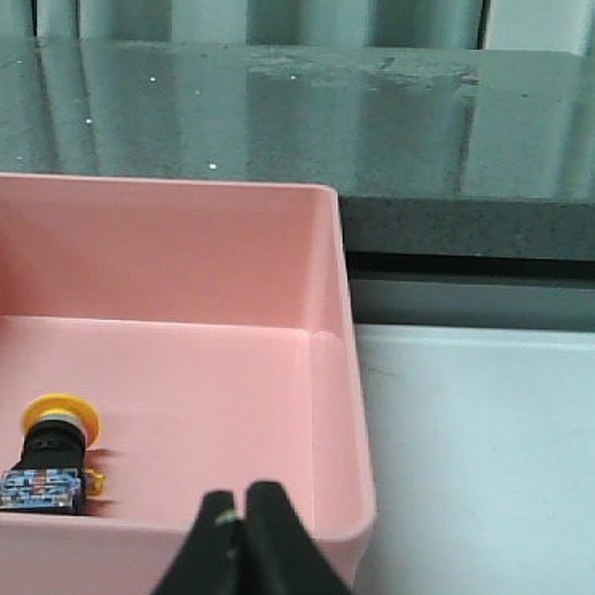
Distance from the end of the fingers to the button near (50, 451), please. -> 0.268 meters.
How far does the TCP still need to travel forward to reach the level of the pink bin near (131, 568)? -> 0.097 meters.
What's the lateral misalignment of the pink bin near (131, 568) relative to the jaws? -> 0.034 meters to the left.
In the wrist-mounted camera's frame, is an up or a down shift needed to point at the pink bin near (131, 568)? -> Down.
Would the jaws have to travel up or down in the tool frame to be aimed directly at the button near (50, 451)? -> Down.
